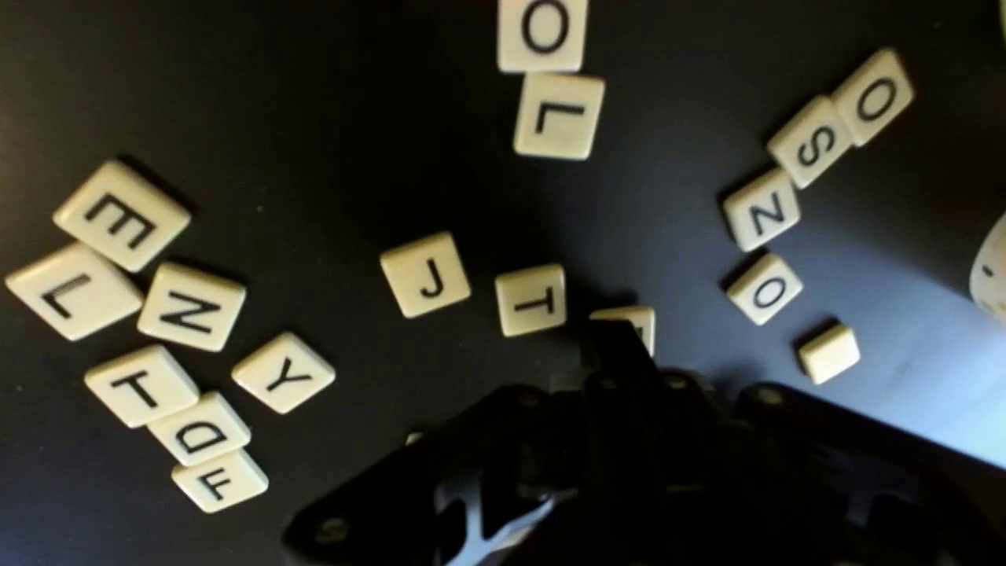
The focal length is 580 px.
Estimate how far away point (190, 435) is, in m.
0.157
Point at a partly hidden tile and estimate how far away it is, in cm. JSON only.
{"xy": [71, 285], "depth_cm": 12.9}
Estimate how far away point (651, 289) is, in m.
0.175
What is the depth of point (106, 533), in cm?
17.0
